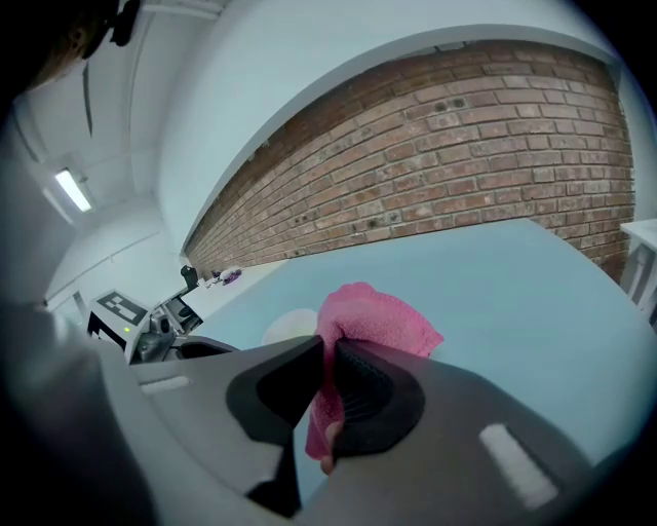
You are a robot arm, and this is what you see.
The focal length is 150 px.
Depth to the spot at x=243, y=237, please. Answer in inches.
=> 38.4 in.
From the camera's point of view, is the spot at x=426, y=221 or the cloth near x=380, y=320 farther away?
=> The spot at x=426, y=221 is further.
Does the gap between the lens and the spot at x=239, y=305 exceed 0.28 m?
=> Yes
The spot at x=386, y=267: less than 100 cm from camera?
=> Yes
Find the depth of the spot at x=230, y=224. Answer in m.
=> 0.983 m or so.
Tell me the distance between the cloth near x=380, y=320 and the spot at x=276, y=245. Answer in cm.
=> It comes to 84.2 cm.
